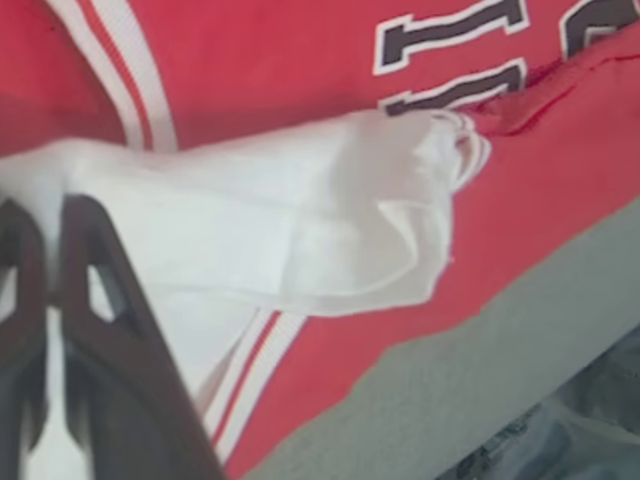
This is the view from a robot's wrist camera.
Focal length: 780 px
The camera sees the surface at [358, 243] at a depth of 0.176 meters.
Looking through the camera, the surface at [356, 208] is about 0.175 meters away.
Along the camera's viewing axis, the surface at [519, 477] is 0.932 meters out.
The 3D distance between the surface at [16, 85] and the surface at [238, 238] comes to 0.054 meters.
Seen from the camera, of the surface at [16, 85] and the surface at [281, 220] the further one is the surface at [281, 220].
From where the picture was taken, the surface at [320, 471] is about 0.286 meters away.
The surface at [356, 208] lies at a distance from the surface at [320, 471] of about 0.140 meters.
